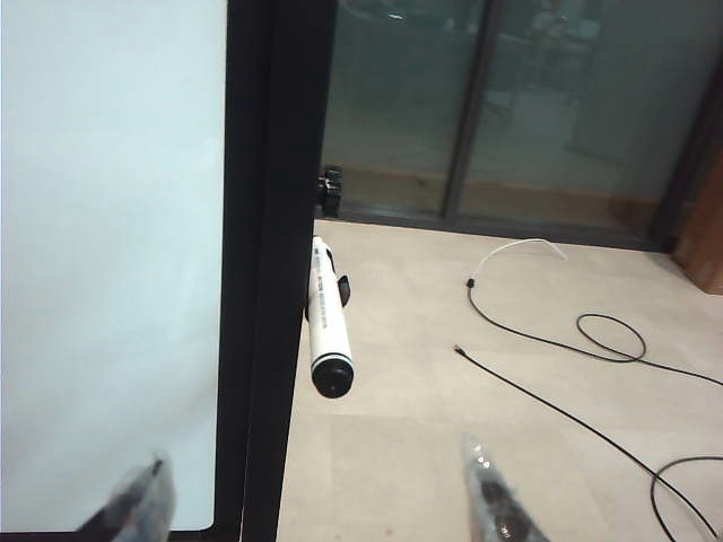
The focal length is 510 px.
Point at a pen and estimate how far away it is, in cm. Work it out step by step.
Position in the image: (325, 322)
Opposite edges: (306, 318), (343, 316)
Span in pixels = √((343 - 306)² + (318 - 316)²) = 37 px
Real span ≈ 1.6 cm
Distance = focal length · real span / span in pixels = 510 · 1.6 / 37 = 22.1 cm
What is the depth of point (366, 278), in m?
1.91
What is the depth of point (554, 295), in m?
2.02
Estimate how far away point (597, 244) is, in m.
2.45
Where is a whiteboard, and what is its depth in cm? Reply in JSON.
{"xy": [114, 250], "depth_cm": 21.2}
